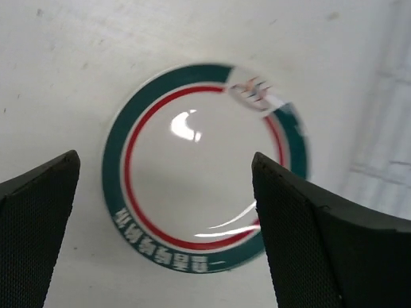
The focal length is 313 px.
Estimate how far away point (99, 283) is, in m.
0.297
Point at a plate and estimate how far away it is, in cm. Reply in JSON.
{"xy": [205, 168], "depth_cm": 30.4}
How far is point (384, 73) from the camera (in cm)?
32.6
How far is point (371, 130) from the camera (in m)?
0.330
